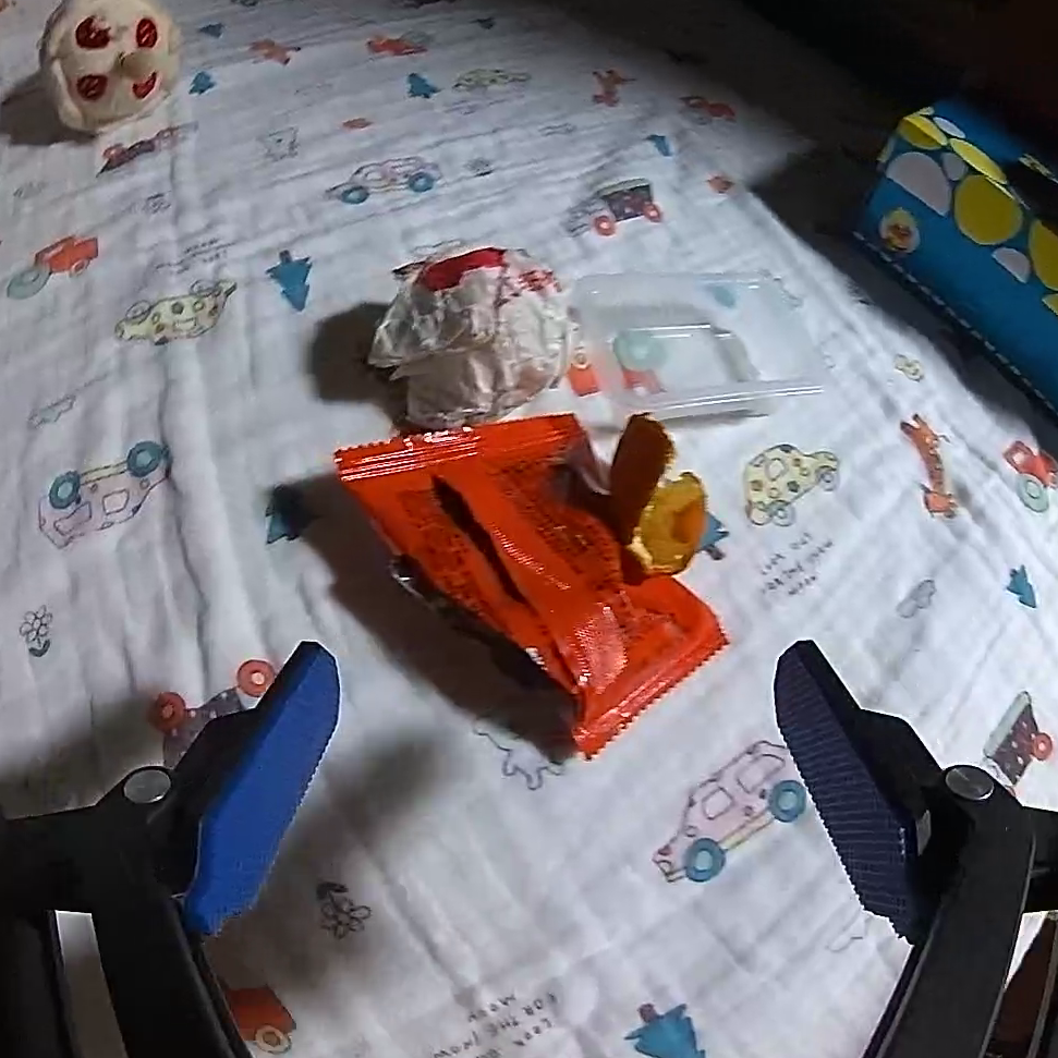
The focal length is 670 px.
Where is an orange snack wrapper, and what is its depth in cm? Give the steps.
Location: (489, 507)
Edge pixels: (440, 432), (661, 694)
Size in pixels = √((661 - 440)² + (694 - 432)²) = 343 px
Actual size ≈ 9.5 cm
Distance = focal length × actual size / size in pixels = 670 × 9.5 / 343 = 18.6 cm
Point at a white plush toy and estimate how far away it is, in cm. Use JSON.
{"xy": [108, 50], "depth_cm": 22.1}
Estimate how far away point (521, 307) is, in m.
0.192
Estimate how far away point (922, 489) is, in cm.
24.0
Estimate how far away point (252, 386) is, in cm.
20.9
